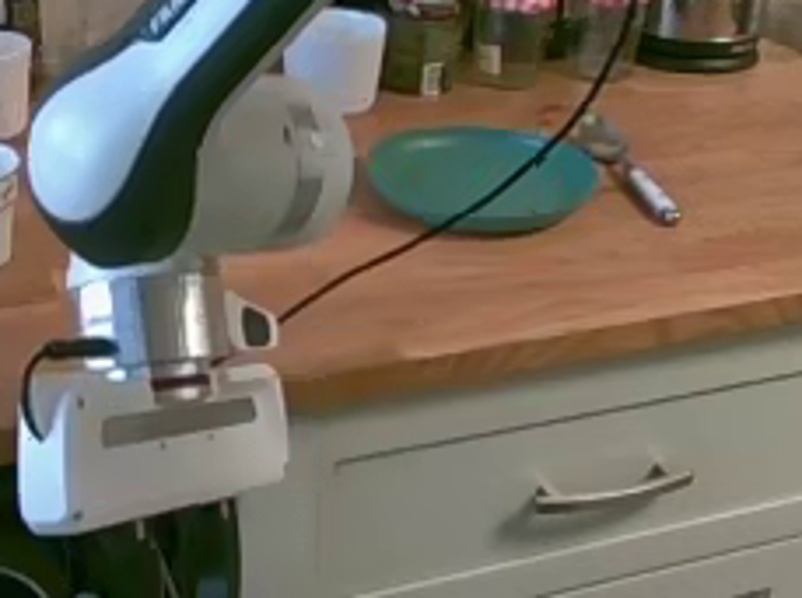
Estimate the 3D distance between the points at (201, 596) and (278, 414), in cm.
11.6
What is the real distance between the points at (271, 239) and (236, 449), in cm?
15.6
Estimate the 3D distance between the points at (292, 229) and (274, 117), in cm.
6.0
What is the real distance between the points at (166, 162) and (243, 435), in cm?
24.4
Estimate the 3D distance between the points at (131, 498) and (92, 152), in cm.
19.9
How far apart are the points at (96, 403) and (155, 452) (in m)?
0.05
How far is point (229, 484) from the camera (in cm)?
78.8
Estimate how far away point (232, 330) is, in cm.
77.6
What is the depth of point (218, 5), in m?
0.60
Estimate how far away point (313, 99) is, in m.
0.71
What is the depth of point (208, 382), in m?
0.77
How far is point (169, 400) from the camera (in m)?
0.76
